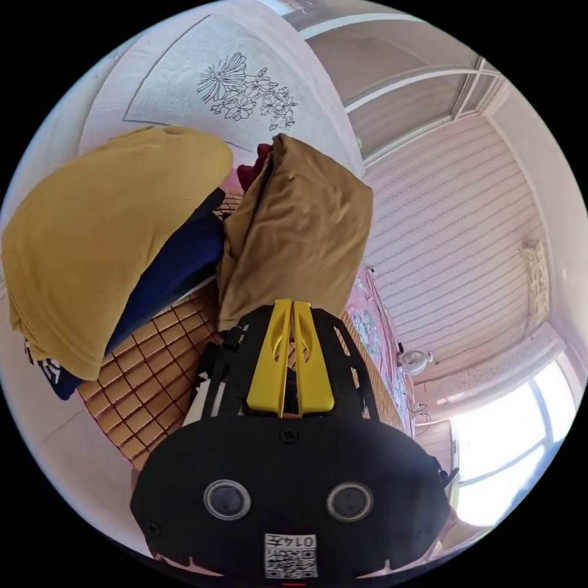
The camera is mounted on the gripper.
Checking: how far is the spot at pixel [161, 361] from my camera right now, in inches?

Close to 7.9 in.

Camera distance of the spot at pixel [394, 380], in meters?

About 1.060 m from the camera.

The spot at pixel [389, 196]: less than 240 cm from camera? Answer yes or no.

yes

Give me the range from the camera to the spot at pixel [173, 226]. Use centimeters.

Roughly 13.4 cm from the viewpoint.

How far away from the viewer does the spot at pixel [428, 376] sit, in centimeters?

It's about 186.6 cm away.

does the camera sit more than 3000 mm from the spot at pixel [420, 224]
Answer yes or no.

no

